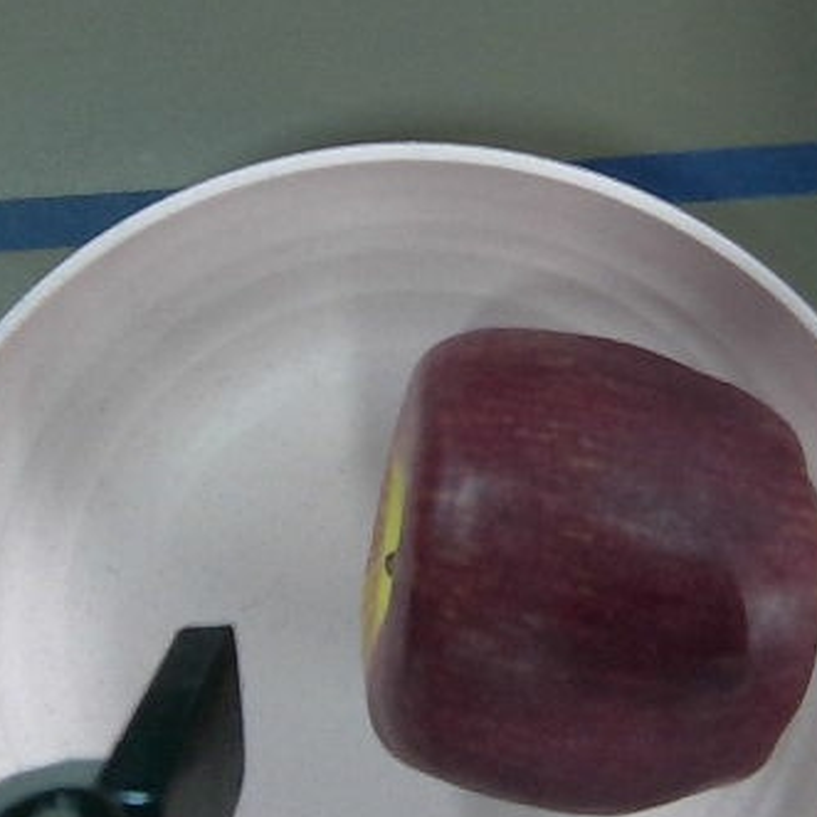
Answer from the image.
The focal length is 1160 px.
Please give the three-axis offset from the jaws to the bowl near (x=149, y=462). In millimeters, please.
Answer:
To get to the bowl: 77 millimetres to the left, 9 millimetres up and 67 millimetres forward.
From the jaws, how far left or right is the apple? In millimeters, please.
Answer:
Close to 5 millimetres to the right.
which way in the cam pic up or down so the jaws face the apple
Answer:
Looks like up.
